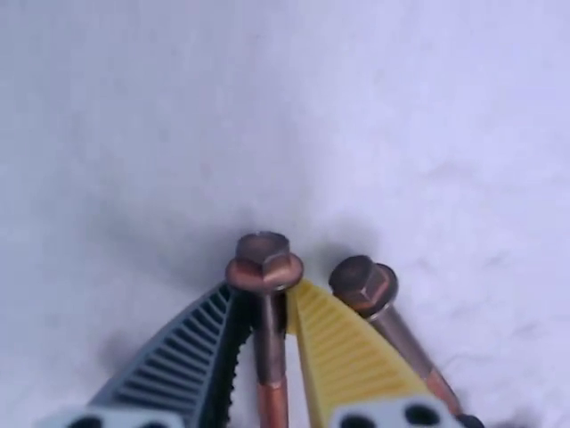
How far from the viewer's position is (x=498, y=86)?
115mm

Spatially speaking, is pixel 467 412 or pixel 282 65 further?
pixel 467 412

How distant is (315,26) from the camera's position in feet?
0.35

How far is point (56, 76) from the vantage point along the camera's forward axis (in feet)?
0.33

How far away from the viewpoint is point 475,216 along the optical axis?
0.13m

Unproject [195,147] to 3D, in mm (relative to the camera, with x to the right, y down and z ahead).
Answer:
(-25, -19, 111)

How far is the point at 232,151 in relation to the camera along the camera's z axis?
0.368ft

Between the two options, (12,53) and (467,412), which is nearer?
(12,53)

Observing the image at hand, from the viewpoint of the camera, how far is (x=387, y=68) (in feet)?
0.36

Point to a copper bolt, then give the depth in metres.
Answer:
(264, 259), 0.107 metres

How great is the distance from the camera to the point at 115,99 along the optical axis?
10.5cm

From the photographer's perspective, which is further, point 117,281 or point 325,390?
point 117,281

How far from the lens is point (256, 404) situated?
0.460 feet

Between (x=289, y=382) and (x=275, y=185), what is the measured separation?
0.07 meters

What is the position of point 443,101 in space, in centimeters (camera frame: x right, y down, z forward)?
(4.4, -3.3, 11.5)

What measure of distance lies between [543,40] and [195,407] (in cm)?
12.9

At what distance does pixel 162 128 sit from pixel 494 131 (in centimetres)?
9.5
